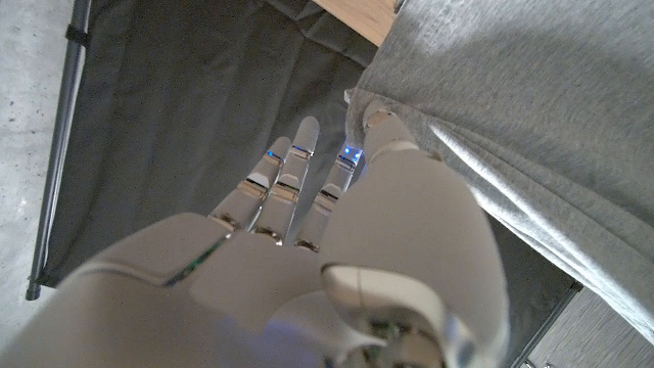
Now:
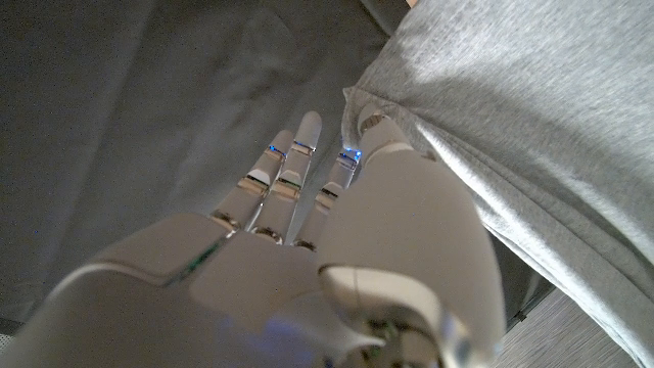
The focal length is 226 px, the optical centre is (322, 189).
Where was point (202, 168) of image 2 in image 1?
[304, 198]
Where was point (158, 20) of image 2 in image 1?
[279, 123]
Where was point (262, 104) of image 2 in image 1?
[335, 153]
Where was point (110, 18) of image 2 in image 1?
[257, 129]
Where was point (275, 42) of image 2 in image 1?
[339, 117]
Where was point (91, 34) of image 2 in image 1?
[248, 139]
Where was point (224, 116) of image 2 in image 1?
[314, 164]
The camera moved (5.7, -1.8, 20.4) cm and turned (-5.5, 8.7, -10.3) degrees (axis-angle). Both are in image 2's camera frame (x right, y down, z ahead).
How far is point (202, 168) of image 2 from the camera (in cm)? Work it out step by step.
In image 1: (304, 198)
Lens distortion: small
Without the rotation = (304, 198) rotated by (5.5, -8.7, 10.3) degrees = (269, 170)
Shift in x = 269 - 202 = 67 px
Pixels from centre = 269 - 322 = -53 px
Depth = (focal length * move right - pixels from centre * move ahead) / shift = (226 * 5.7 - (-53) * 20.4) / 67 = (1288.2 - (-1081.2)) / 67 = 2369.4 / 67 = 35.4 cm
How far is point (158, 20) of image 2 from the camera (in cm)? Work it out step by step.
In image 1: (279, 123)
Lens distortion: small, but non-square pixels can throw off triangulation
Depth by eye: about 27.7 cm
